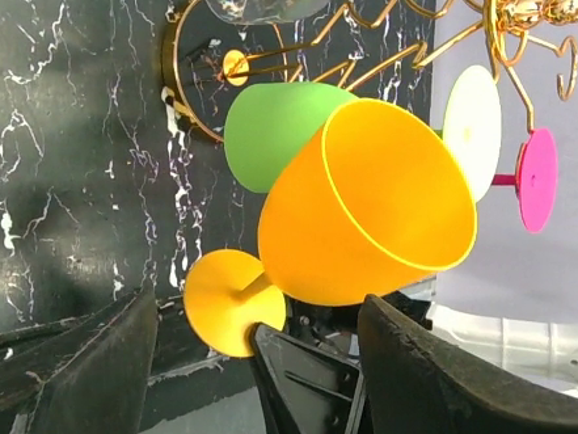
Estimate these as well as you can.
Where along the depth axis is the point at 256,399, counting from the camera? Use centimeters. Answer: Estimated at 63.3 centimeters.
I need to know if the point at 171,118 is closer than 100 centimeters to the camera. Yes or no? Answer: Yes
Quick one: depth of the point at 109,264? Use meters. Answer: 0.465 meters, roughly.
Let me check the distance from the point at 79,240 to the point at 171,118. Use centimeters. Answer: They're about 14.9 centimeters apart.
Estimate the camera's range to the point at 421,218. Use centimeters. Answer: Depth: 25.9 centimeters.
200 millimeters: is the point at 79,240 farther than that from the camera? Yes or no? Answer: Yes
